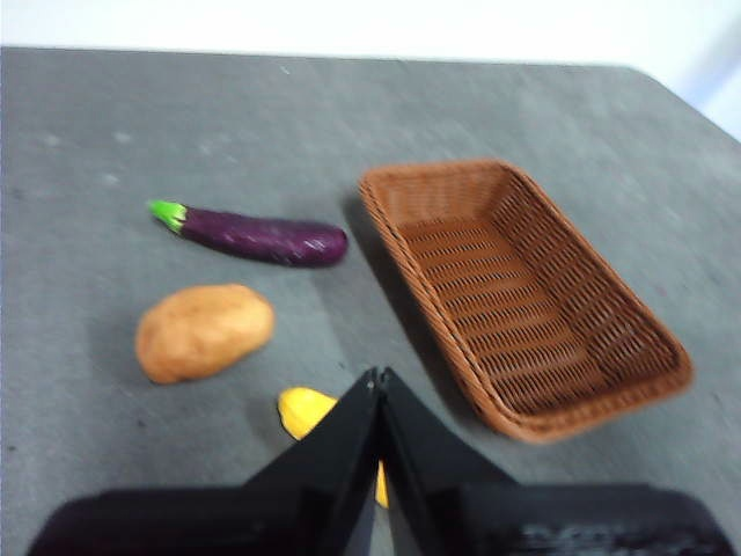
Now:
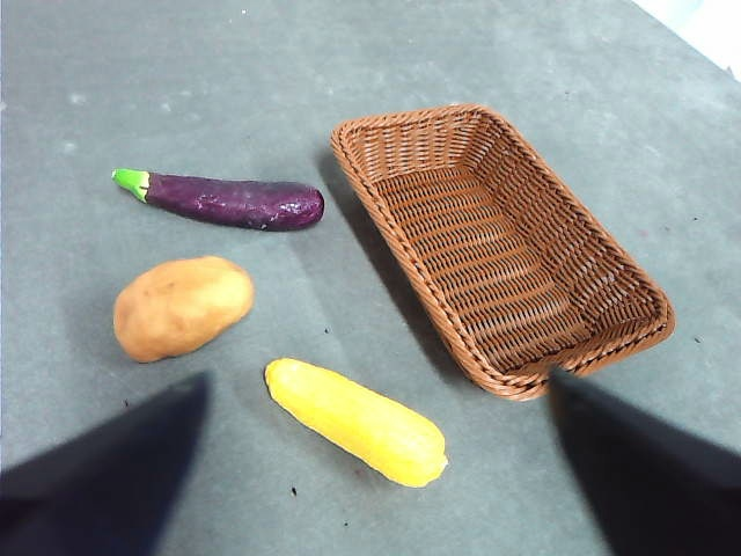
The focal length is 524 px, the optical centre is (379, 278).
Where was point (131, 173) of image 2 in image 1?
[167, 205]
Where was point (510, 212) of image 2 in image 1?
[528, 261]
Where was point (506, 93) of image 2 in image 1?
[528, 153]
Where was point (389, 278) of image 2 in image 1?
[407, 319]
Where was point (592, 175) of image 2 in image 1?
[611, 233]
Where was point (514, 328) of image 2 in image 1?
[530, 373]
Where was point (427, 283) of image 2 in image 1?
[445, 322]
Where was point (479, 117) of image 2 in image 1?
[502, 172]
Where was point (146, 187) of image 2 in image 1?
[180, 219]
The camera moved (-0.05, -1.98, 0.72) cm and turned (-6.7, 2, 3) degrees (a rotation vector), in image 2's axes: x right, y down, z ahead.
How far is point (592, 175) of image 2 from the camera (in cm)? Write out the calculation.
In image 1: (611, 233)
Lens distortion: small
Without the rotation = (611, 233) rotated by (6.7, -2, -3) degrees = (589, 160)
Disparity in y = 160 - 175 = -15 px
Pixels from centre = 160 - 278 = -118 px
Depth = (focal length × move down - pixels from centre × move ahead) / disparity = (524 × (-1.98) - (-118) × 0.72) / (-15) = (-1037.52 - (-84.96)) / (-15) = -952.56 / (-15) = 63.5 cm
